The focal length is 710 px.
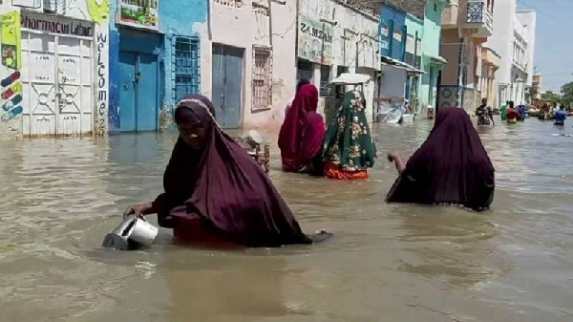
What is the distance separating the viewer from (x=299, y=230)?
454 cm

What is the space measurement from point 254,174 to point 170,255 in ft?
2.33

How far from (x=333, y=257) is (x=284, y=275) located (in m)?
0.57

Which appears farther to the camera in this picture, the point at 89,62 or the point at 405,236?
the point at 89,62

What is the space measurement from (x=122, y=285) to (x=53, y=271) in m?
0.53

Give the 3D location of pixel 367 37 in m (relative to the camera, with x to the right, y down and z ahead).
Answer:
(3.12, -4.77, 27.62)

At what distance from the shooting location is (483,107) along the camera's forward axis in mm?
28375

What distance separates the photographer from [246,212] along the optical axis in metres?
4.19

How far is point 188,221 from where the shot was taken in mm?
4277

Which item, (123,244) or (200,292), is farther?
(123,244)

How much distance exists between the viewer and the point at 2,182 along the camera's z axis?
23.9ft

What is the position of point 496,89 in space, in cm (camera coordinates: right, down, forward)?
(1880, -642, 6400)

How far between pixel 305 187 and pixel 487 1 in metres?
41.4

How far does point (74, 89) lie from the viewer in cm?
1342

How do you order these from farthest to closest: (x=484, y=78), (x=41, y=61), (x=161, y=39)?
(x=484, y=78) → (x=161, y=39) → (x=41, y=61)

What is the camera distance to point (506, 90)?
68.6 meters

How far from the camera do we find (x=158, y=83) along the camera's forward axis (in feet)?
52.3

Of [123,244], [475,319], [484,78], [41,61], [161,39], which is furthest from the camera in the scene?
[484,78]

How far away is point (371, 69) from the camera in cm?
2808

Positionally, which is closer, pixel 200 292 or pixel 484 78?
pixel 200 292

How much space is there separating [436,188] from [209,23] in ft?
38.1

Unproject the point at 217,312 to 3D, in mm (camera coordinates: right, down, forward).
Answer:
(-316, 694, 3260)

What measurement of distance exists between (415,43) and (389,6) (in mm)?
5211
